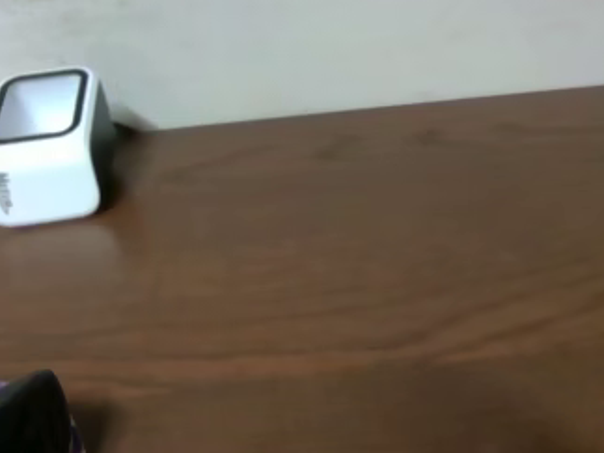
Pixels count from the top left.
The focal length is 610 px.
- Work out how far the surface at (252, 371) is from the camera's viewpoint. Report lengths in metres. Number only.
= 0.333
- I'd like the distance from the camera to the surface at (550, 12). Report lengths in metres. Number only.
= 0.542
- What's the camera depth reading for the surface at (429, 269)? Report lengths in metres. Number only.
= 0.384
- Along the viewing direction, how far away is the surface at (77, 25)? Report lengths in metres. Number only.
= 0.562
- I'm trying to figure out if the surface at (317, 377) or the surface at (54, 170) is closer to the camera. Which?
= surface at (317, 377)
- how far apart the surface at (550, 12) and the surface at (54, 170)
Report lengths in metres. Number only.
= 0.452
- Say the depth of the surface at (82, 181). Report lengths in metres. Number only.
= 0.472
